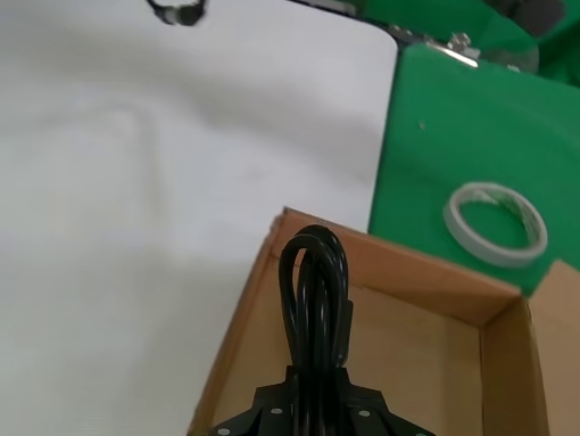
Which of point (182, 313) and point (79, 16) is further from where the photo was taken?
point (79, 16)

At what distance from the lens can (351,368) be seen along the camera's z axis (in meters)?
0.299

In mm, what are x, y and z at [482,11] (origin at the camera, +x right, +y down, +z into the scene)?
(498, -532, 1135)

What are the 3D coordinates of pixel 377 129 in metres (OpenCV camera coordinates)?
(0.095, -0.097, 0.485)

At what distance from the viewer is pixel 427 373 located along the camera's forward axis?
309 millimetres

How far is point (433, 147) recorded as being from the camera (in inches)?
19.01

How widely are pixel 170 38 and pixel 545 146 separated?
0.463 meters

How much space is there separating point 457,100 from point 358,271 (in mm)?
333

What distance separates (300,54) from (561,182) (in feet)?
1.110

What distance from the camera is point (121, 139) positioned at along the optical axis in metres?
0.401

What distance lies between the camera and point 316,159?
17.10 inches

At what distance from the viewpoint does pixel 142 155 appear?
1.291ft

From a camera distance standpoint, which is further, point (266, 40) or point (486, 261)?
point (266, 40)

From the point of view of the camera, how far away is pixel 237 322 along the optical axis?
0.868ft

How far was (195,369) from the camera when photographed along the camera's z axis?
0.282 meters

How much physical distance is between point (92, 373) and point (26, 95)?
288 millimetres

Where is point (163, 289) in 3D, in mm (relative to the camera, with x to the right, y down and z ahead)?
(-89, 50, 314)

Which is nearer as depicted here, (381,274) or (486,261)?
(381,274)

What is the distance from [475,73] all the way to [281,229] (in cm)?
44.8

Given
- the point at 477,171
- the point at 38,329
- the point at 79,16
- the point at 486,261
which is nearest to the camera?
the point at 38,329

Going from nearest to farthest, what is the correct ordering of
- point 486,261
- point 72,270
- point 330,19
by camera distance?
point 72,270
point 486,261
point 330,19

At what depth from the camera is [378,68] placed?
57.1 centimetres

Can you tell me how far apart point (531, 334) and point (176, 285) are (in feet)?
0.799
